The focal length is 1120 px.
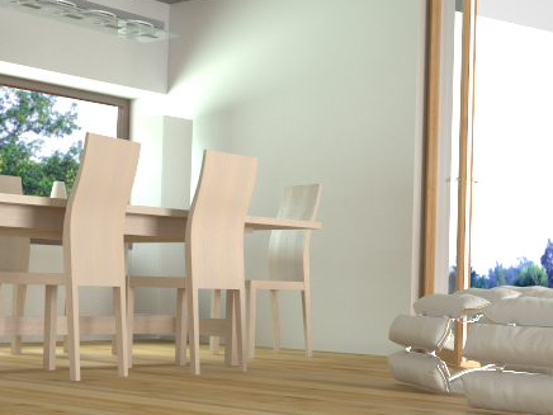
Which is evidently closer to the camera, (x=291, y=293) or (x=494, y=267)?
(x=291, y=293)

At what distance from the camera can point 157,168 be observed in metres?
7.68

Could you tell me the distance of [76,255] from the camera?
4650 millimetres

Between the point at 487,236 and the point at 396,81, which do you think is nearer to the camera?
the point at 396,81

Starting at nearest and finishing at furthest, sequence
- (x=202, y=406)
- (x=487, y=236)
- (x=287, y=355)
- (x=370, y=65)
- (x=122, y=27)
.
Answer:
(x=202, y=406) < (x=122, y=27) < (x=287, y=355) < (x=370, y=65) < (x=487, y=236)

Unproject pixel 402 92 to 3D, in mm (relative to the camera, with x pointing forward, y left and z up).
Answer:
(6913, -773, 704)

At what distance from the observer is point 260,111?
7.67 metres

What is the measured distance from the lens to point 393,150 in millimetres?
6927

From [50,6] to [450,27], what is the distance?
2.27 meters

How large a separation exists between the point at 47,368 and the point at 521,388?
2.37 metres

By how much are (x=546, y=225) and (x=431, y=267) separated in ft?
64.8

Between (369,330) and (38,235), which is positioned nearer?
(38,235)

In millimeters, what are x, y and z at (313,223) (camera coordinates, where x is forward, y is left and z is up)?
(5957, -199, -89)

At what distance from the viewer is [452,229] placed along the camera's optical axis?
6.19 m

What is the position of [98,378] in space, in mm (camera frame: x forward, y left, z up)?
(4692, 746, -718)

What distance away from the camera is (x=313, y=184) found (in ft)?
21.8

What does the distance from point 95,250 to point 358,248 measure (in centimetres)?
262

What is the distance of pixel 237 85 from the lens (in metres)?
7.83

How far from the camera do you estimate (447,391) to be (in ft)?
14.2

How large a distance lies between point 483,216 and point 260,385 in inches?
809

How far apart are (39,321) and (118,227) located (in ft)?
2.65

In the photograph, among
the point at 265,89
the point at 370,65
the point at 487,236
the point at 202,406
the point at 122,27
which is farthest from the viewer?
the point at 487,236

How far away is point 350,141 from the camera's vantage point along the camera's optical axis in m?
7.15
